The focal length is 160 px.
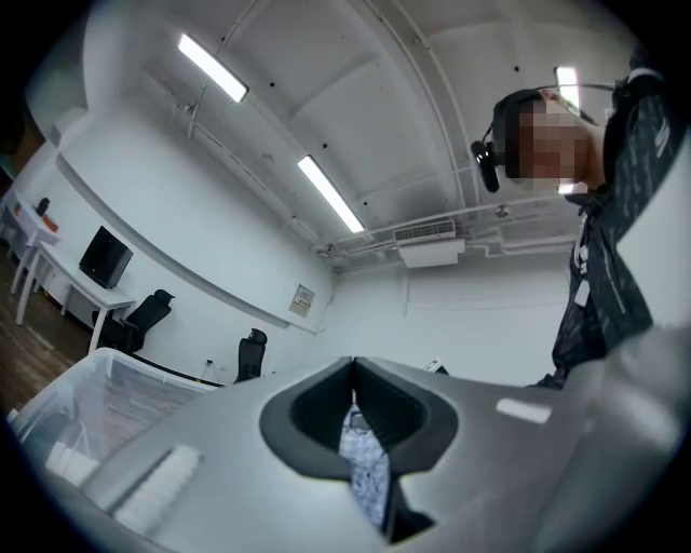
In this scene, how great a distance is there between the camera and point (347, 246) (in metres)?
3.421

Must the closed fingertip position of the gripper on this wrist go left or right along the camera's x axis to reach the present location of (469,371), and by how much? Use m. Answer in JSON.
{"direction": "right", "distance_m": 1.555}

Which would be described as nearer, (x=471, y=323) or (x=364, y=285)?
(x=471, y=323)

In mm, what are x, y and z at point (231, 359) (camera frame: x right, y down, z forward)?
(-1837, 1306, 2055)

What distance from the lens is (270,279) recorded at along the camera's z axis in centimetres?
267.5

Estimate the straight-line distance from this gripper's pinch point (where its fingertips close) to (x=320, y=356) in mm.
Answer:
3280

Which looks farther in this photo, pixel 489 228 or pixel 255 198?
pixel 255 198

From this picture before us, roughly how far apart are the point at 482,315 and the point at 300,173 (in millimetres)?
3428

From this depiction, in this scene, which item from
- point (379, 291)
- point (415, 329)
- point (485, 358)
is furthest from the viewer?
point (379, 291)

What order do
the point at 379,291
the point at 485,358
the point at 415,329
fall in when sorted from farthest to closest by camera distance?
the point at 379,291 → the point at 415,329 → the point at 485,358

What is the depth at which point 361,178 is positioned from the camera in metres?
2.211

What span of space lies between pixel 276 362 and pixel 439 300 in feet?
9.902

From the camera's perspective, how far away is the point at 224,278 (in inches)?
81.82

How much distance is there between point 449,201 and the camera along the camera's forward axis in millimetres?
2028

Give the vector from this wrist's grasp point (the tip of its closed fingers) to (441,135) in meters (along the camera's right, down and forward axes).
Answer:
(1.001, -1.599, 1.209)

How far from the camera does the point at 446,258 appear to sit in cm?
230.1

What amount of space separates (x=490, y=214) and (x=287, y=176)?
3215 mm

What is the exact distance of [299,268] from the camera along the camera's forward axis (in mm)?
3174

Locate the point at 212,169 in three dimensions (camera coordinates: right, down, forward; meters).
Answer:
(-2.201, -1.716, 1.870)

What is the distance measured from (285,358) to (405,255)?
283.6 cm

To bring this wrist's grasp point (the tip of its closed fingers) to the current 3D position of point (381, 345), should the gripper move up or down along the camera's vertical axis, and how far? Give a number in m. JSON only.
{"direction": "down", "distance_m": 1.077}

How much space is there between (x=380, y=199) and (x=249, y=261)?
7.663ft

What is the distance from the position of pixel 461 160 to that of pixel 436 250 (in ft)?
4.166

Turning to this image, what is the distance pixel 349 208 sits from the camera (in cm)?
200.1

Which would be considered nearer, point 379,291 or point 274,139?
point 274,139

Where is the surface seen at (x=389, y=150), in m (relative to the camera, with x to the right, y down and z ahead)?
(0.510, -1.602, 1.755)

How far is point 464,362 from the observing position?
174.9 centimetres
